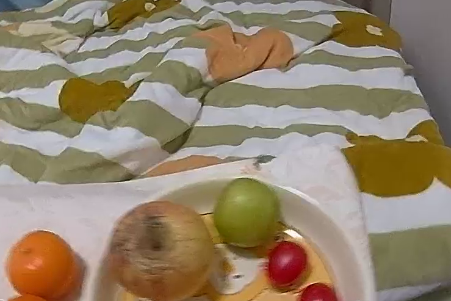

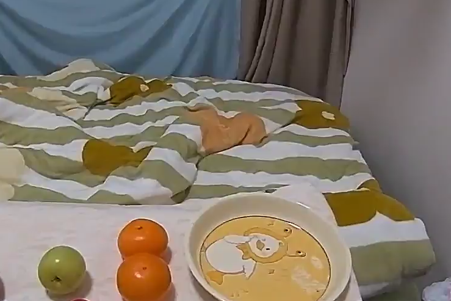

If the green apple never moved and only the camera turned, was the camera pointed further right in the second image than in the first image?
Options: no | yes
yes
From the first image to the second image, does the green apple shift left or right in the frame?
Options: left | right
left
